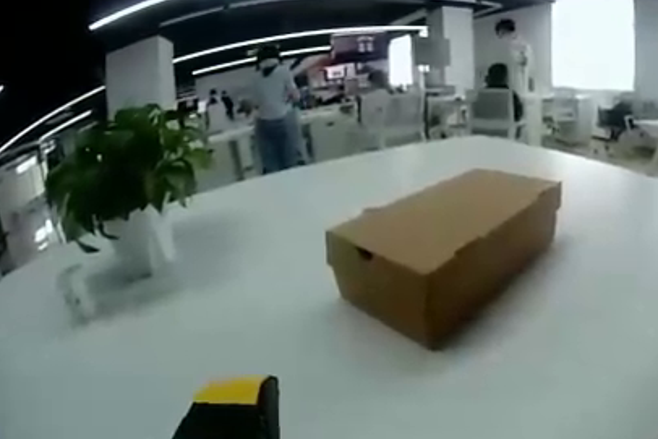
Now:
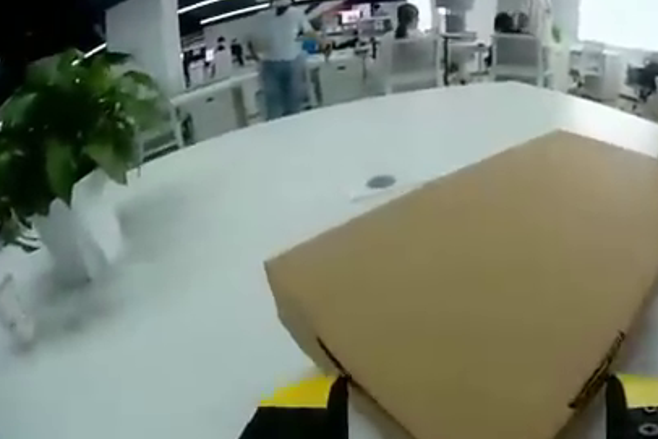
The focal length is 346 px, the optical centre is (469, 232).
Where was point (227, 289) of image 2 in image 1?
[275, 269]
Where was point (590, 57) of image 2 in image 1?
[563, 103]
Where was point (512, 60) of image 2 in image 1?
[486, 114]
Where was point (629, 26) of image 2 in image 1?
[599, 68]
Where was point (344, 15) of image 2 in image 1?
[329, 70]
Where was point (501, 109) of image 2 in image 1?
[462, 159]
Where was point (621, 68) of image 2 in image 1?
[592, 111]
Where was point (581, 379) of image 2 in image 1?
[446, 252]
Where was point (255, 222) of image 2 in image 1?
[287, 236]
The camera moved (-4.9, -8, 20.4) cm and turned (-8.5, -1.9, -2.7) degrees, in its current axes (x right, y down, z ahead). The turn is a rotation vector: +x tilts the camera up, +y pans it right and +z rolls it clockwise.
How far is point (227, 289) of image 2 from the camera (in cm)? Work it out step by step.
Same point in image 1: (275, 269)
Lens distortion: too large to triangulate
Depth by eye: about 26.2 cm
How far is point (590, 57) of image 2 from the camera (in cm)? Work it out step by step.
Same point in image 1: (563, 103)
Lens distortion: too large to triangulate
Depth by eye: about 402.2 cm
